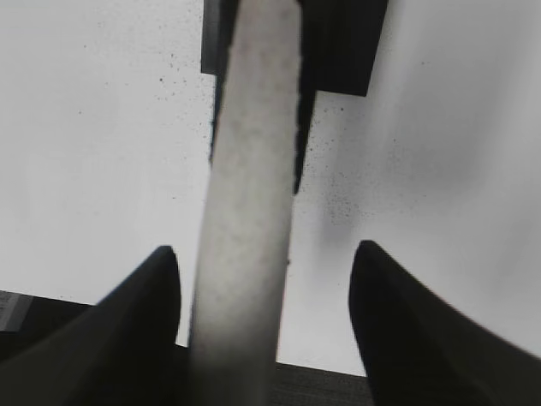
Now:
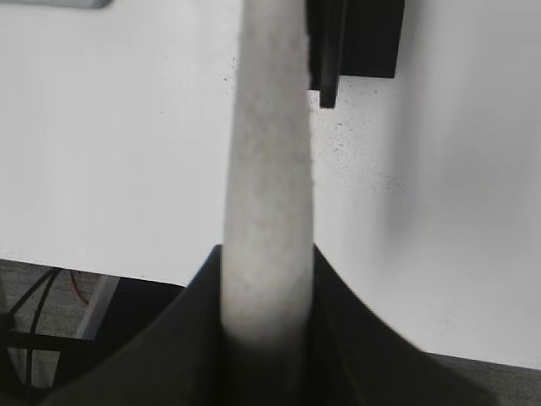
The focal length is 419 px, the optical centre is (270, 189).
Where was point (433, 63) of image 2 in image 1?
[410, 82]
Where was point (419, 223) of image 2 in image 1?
hidden
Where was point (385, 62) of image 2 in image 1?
[359, 80]
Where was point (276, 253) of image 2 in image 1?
moved
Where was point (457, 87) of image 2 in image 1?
[434, 112]
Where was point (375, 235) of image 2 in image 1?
[330, 261]
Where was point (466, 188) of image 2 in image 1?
[432, 219]
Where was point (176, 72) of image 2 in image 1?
[99, 65]
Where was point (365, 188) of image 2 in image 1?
[323, 213]
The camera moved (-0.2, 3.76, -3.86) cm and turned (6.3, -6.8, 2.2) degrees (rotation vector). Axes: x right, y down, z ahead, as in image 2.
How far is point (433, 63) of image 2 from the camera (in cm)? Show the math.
Same point in image 1: (410, 82)
Lens distortion: small
With the camera's turn undone = (410, 82) rotated by (-6.3, 6.8, -2.2) degrees = (460, 120)
Shift in y = 120 - 63 = 57 px
Pixels from centre = 120 - 189 = -69 px
Depth = (focal length * move down - pixels from centre * move ahead) / shift = (419 * 3.76 - (-69) * (-3.86)) / 57 = (1575.44 - 266.34) / 57 = 1309.1 / 57 = 23.0 cm
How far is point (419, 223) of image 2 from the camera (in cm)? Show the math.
Same point in image 1: hidden, so can't triangulate
Depth by eye ~ 26.7 cm
